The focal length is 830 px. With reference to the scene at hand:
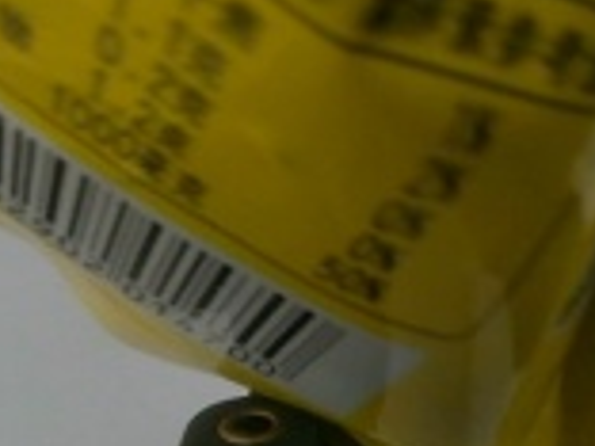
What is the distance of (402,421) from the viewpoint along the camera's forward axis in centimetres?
6.5

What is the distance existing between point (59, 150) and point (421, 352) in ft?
0.09

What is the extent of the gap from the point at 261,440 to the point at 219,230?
2.7 centimetres

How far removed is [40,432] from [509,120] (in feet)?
0.46

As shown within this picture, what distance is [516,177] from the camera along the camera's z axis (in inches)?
1.78

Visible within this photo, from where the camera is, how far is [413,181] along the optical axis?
4.6cm

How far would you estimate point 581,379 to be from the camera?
2.41 inches

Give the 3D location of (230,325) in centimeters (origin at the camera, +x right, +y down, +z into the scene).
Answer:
(-0.5, 0.8, 6.1)

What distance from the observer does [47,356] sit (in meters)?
0.17

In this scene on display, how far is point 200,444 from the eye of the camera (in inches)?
2.88

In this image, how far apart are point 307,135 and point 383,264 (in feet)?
0.03

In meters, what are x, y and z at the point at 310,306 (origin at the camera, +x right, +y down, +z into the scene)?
(0.001, 0.006, 0.056)

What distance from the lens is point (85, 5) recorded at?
45mm

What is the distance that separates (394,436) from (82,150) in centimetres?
3.4

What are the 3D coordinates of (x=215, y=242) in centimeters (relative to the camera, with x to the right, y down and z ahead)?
(-0.5, 0.1, 5.4)

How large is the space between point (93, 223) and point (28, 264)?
0.465ft

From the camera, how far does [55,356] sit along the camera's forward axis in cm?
17.2

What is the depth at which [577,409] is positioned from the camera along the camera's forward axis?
0.06 meters
